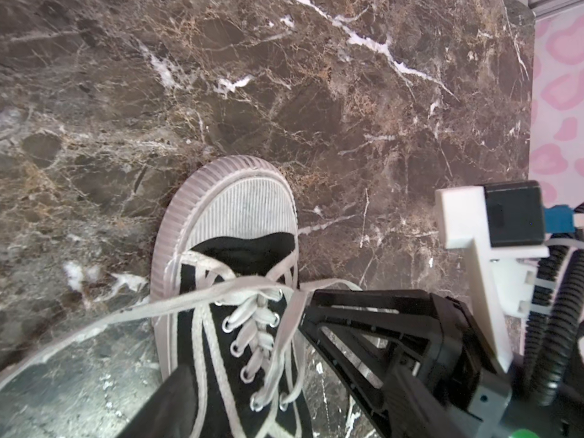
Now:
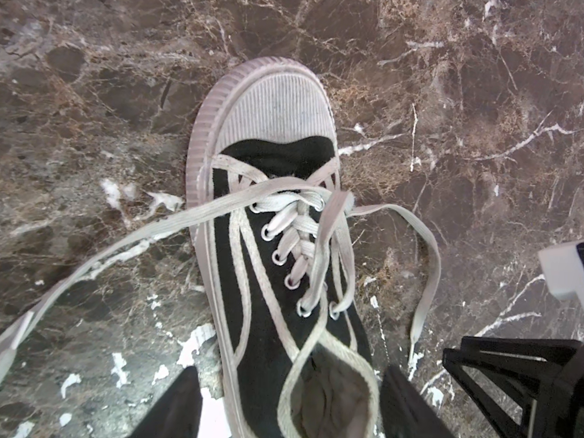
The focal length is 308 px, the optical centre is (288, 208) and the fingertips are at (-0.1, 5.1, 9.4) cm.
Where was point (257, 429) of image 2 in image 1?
out of view
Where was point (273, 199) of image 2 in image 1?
[236, 294]
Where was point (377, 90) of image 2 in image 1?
[336, 176]
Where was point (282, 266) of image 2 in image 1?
[239, 358]
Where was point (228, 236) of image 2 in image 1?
[190, 330]
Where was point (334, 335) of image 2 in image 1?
[282, 426]
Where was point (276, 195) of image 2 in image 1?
[239, 291]
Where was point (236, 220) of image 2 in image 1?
[199, 314]
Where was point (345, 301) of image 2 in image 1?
[294, 392]
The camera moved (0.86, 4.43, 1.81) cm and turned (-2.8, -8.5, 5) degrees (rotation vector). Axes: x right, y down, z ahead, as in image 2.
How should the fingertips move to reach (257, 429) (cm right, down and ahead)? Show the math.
In image 1: out of view, so can't triangulate
Depth ≈ 15.7 cm
Right of the camera ≈ -1.6 cm
Down from the camera ≈ 10.5 cm
Offset = (right, down, depth) − fingertips = (-1.6, 10.5, 15.7) − (-0.1, 5.1, 9.4) = (-1.5, 5.4, 6.3) cm
Would the fingertips close on that exact spot? no
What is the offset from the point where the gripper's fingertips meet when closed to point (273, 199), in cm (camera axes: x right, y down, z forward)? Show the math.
In image 1: (236, 294)
Lens distortion: small, but non-square pixels can throw off triangulation
Depth ≈ 17.0 cm
Right of the camera = (x − centre x) × depth / focal length = (273 − 288) × 17.0 / 308 = -0.8 cm
Down from the camera = (y − centre y) × depth / focal length = (199 − 208) × 17.0 / 308 = -0.5 cm
Offset = (right, down, depth) − fingertips = (-0.8, -0.5, 17.0) − (-0.1, 5.1, 9.4) = (-0.7, -5.6, 7.6) cm
Would the fingertips close on that exact spot? no
